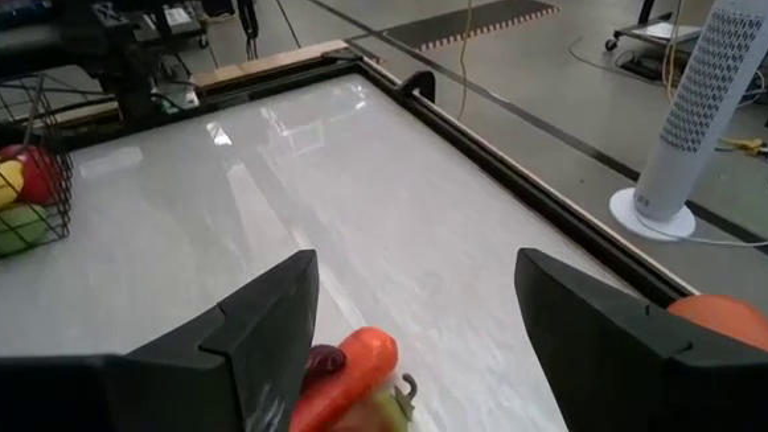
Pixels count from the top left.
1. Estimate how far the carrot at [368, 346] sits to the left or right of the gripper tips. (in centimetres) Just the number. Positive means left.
2
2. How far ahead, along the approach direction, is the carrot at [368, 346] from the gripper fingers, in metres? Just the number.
0.17
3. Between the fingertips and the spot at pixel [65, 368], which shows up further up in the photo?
the fingertips
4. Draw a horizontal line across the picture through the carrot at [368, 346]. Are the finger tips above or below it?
above
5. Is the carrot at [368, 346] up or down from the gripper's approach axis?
down
